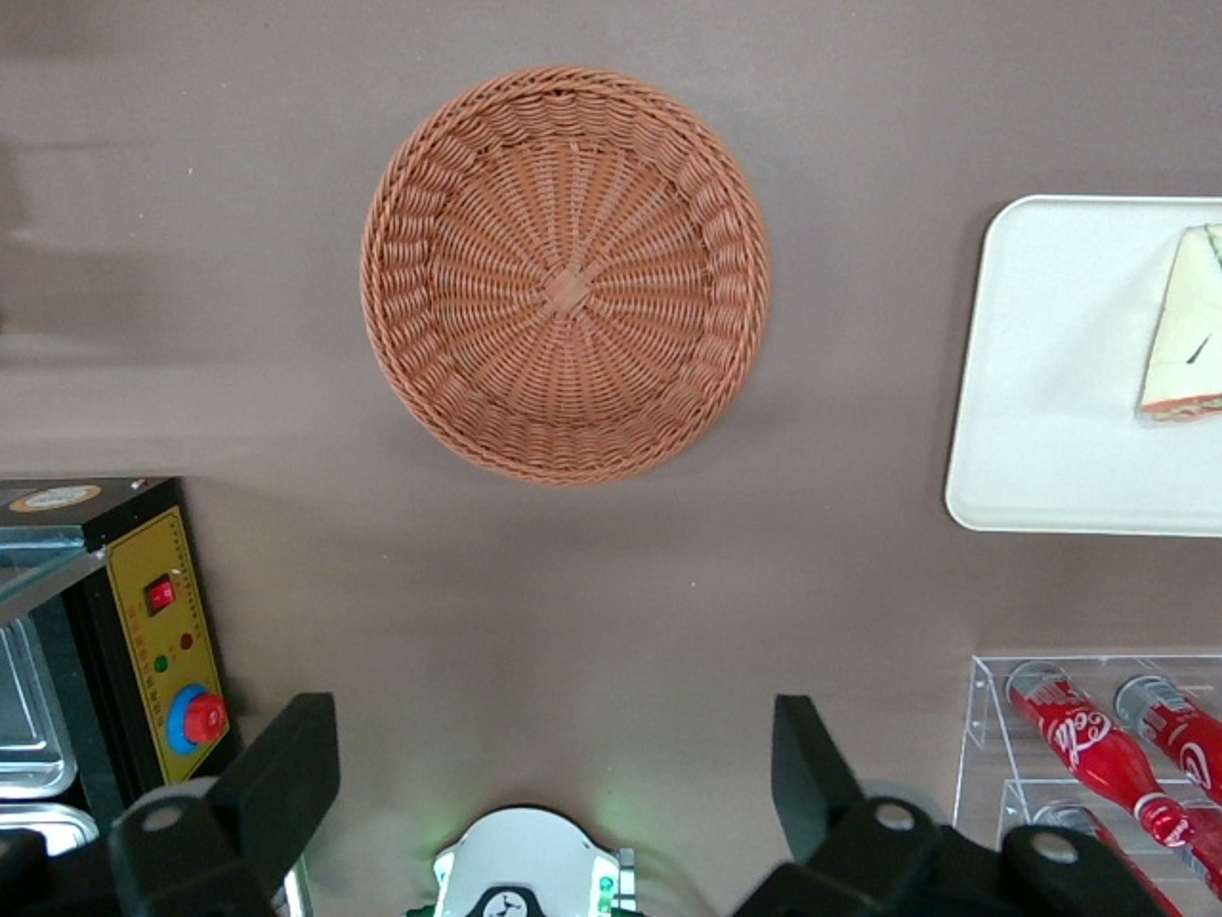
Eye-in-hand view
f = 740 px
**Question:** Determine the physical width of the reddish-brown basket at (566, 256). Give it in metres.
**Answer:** My estimate is 0.288 m.

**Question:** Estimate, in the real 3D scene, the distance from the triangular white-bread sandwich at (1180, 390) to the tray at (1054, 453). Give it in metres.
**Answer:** I get 0.095 m.

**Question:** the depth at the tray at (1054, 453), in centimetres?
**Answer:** About 60.4 cm from the camera.

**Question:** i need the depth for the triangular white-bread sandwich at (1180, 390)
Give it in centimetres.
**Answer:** I'd say 56.1 cm.

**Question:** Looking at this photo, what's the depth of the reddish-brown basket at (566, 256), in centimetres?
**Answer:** It's about 56.3 cm away.

